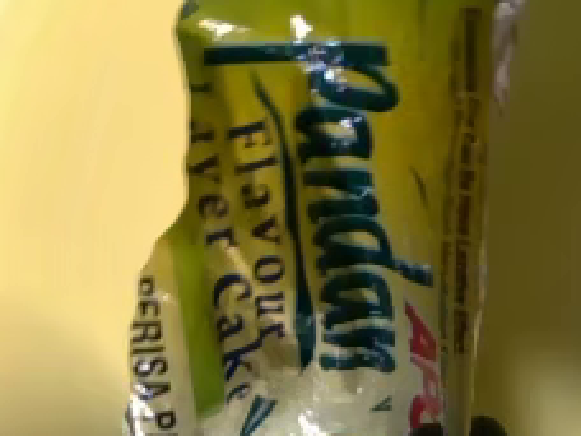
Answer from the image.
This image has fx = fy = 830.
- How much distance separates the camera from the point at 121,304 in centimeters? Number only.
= 14.7
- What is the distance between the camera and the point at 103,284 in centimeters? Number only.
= 14.7
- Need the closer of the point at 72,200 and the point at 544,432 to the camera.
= point at 544,432
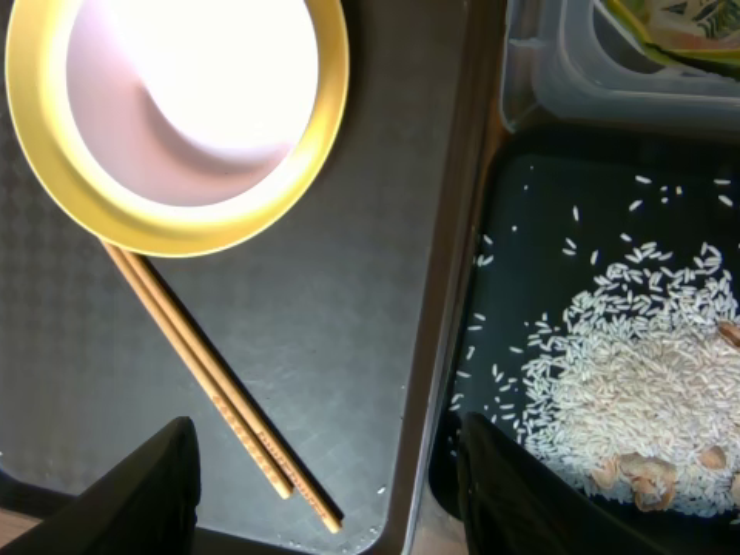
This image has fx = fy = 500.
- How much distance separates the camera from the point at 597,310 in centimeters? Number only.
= 26.2
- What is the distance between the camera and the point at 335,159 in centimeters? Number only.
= 26.3
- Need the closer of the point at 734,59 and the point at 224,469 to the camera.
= point at 734,59
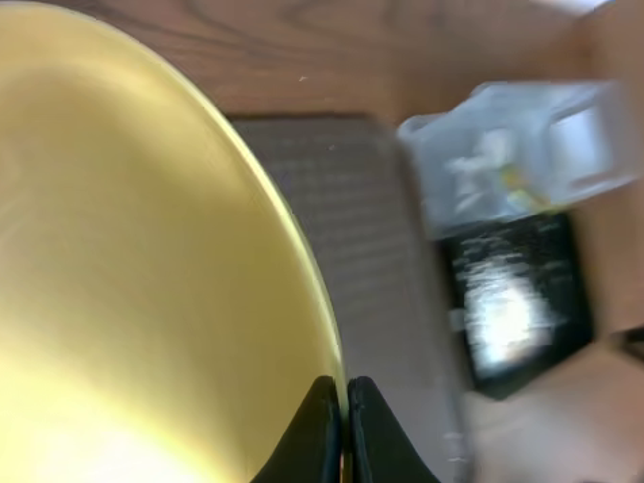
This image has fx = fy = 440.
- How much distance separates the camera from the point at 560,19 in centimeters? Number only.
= 74.0
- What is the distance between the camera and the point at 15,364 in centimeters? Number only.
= 12.7
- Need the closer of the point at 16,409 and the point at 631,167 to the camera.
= point at 16,409
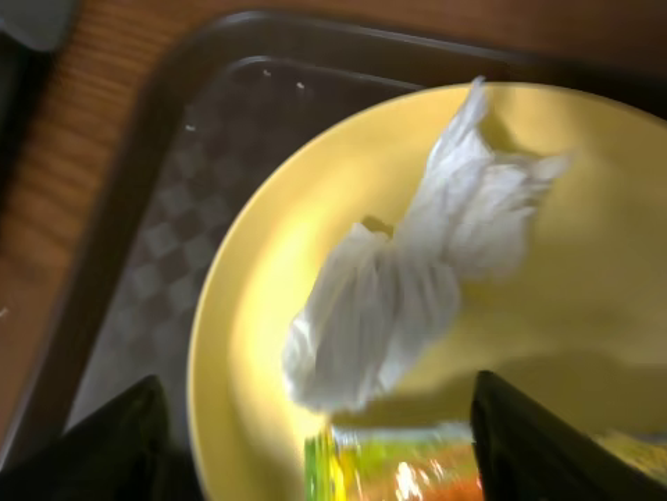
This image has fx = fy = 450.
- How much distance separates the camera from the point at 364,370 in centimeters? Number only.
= 15.5
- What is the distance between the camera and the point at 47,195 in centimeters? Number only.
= 19.9
